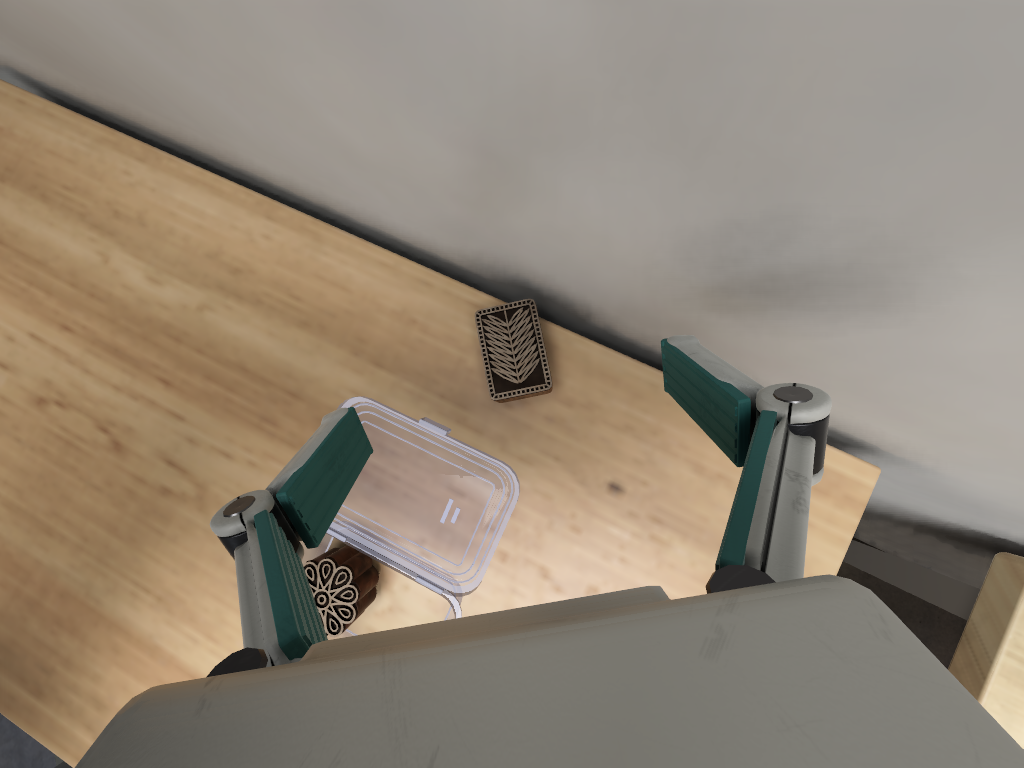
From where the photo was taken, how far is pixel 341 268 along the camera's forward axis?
310 millimetres

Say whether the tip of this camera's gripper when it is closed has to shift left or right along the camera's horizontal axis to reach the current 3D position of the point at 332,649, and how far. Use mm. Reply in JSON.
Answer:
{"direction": "left", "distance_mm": 25}

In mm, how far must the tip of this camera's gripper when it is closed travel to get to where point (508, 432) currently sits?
115

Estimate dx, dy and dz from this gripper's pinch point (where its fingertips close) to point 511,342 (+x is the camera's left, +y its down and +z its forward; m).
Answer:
(-0.001, -0.035, 0.087)

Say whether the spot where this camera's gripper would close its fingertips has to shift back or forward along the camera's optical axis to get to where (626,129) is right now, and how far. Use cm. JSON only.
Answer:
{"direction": "back", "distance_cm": 7.0}

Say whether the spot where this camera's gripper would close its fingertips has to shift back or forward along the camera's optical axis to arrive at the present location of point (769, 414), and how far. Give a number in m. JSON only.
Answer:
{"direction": "back", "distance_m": 0.068}

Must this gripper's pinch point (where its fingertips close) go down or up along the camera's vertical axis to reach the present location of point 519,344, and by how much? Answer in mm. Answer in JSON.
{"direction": "up", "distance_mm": 33}

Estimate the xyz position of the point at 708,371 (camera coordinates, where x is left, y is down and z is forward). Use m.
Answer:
(-0.065, -0.004, 0.132)

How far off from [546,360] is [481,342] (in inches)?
1.77

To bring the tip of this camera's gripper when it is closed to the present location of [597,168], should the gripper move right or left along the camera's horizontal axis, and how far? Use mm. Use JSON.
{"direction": "right", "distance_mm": 28}

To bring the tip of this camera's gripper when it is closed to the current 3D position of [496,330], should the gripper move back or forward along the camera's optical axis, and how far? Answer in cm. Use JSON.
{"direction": "forward", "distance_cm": 8.9}

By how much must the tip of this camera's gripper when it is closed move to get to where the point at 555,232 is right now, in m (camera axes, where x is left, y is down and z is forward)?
(-0.021, -0.074, 0.003)

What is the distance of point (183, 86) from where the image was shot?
211 millimetres

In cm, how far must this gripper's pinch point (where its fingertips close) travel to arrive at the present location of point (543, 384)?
8.5

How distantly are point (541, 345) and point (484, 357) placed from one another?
38 millimetres

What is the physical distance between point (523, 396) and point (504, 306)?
61mm

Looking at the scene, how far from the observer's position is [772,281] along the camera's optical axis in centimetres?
13.6

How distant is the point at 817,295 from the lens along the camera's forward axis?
0.132 m

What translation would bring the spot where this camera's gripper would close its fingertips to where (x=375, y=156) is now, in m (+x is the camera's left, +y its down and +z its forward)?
(0.062, -0.114, 0.013)

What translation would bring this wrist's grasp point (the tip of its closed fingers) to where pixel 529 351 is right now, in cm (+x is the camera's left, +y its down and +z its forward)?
(-1.3, -2.9, 8.5)
